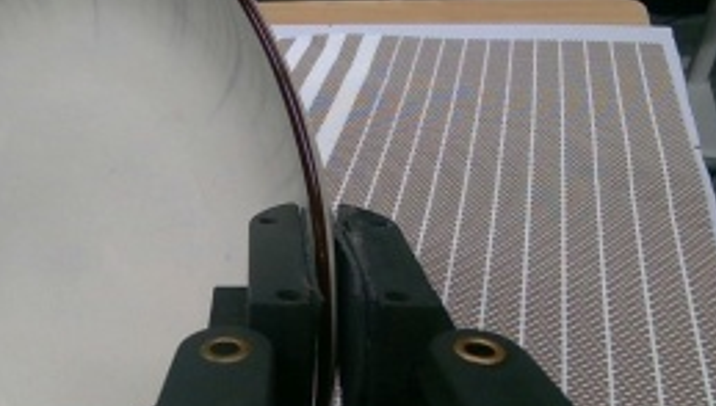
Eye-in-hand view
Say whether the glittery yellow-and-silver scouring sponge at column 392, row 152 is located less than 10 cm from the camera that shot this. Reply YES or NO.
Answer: can't see any glittery yellow-and-silver scouring sponge
What's the distance from my viewpoint to the plate at column 73, row 189?
Answer: 16.1 cm
